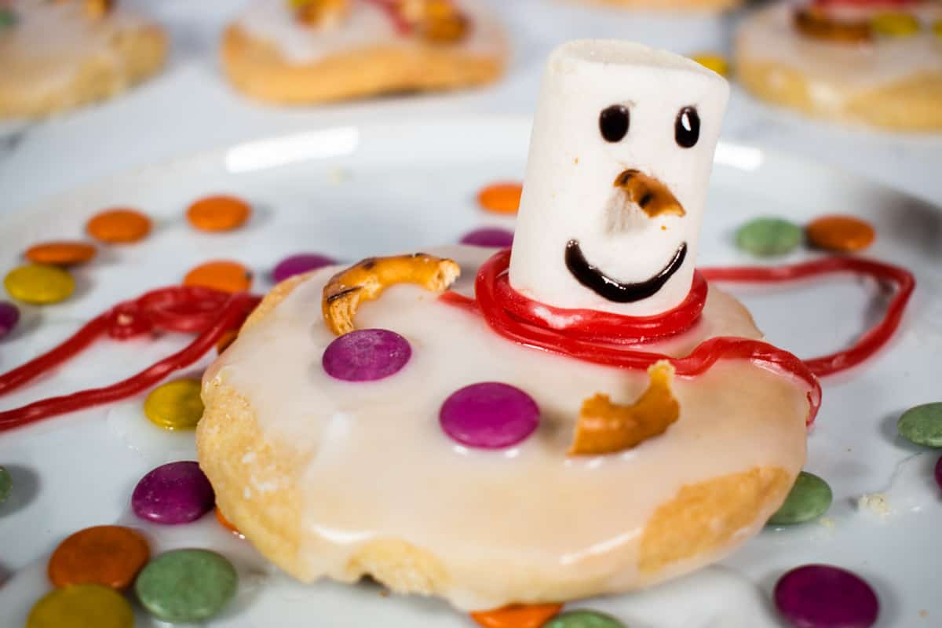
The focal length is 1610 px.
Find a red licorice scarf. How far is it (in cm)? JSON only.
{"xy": [634, 332], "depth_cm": 20.8}
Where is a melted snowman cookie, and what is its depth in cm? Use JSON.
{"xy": [522, 379], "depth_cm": 20.3}
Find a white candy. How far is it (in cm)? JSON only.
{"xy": [596, 168], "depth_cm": 19.8}
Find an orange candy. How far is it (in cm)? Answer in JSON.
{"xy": [99, 557], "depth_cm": 19.7}
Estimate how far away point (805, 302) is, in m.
0.255
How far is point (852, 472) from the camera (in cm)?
21.5
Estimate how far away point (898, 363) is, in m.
0.237
